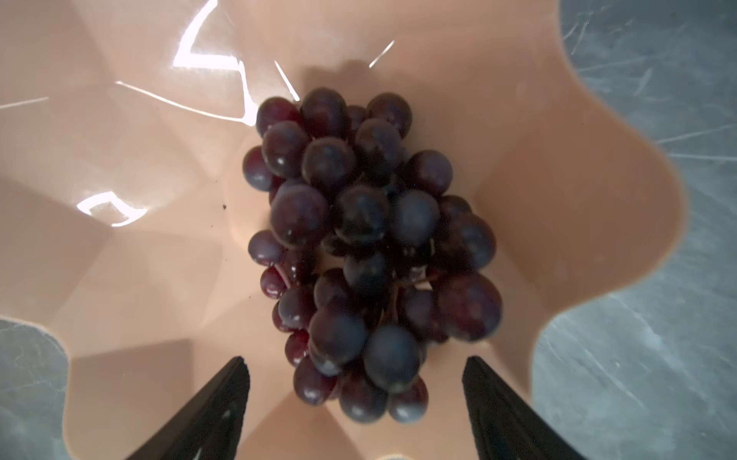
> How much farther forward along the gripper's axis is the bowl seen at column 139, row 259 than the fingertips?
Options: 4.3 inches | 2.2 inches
2.2 inches
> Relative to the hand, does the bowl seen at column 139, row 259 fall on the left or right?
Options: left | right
left
